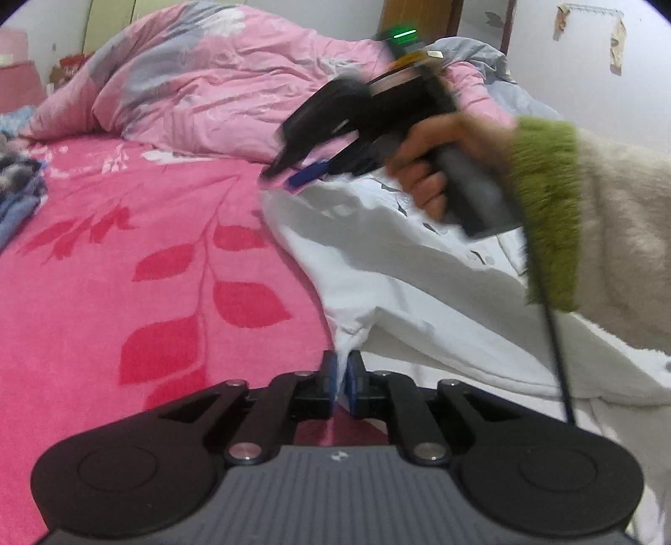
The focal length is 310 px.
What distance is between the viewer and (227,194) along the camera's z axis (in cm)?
32.4

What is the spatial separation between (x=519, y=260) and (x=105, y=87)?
0.915 m

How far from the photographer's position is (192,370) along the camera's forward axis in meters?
0.139

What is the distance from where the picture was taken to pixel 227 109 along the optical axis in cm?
47.1

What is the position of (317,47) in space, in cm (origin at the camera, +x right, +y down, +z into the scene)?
(-4.8, -57.6, 60.0)

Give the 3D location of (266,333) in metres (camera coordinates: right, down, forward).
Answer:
(-0.040, 0.029, 0.174)

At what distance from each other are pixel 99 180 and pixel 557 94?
199.0cm

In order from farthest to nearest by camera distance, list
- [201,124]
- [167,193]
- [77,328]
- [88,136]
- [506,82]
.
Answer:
1. [506,82]
2. [88,136]
3. [201,124]
4. [167,193]
5. [77,328]

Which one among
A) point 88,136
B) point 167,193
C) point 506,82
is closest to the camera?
point 167,193

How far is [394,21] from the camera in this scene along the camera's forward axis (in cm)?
161.1

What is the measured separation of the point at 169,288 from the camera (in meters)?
0.186

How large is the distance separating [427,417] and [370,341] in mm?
101

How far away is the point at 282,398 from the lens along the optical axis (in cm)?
8.1

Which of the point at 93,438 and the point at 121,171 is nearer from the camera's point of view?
the point at 93,438

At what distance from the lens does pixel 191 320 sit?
16.8cm

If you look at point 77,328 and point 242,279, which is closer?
point 77,328

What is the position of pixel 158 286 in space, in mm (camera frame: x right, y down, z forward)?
(-120, 2, 185)

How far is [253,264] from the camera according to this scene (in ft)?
0.749

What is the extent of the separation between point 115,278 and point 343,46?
77.7 cm

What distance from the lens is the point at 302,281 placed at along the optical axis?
0.731 feet

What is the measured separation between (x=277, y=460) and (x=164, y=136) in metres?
0.611

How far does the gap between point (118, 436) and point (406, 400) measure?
0.077 m
